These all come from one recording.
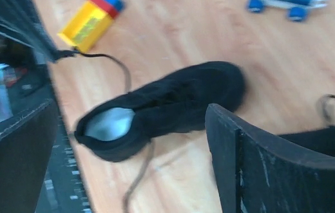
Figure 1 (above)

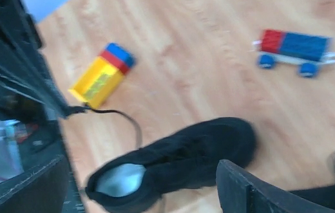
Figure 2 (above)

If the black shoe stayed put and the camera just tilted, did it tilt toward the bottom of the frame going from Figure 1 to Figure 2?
no
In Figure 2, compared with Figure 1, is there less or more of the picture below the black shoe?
less
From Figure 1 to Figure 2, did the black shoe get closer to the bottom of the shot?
yes
